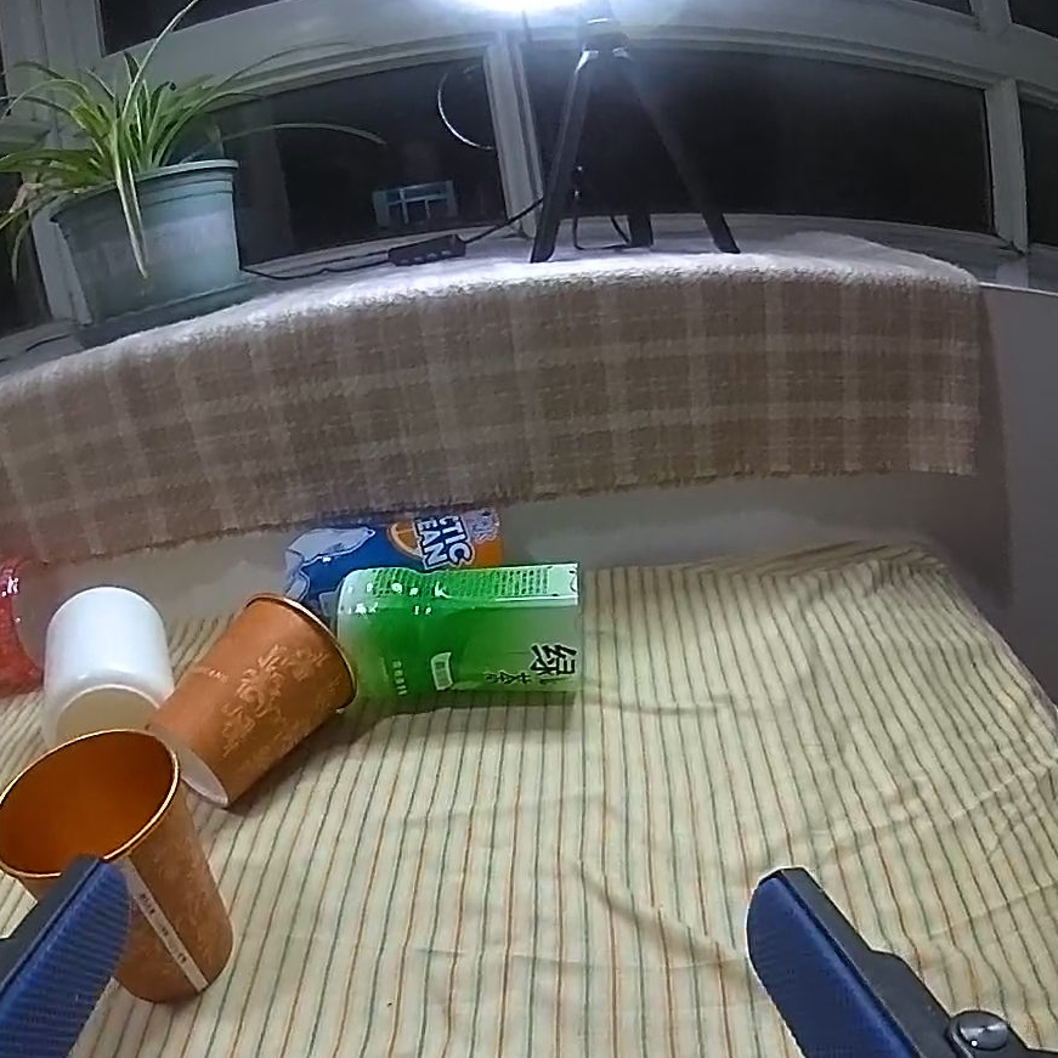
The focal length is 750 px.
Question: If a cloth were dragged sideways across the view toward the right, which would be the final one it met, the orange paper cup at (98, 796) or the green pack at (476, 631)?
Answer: the green pack

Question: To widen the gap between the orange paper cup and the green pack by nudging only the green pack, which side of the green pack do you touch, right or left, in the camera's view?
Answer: left

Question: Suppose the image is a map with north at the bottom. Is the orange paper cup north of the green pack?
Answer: yes

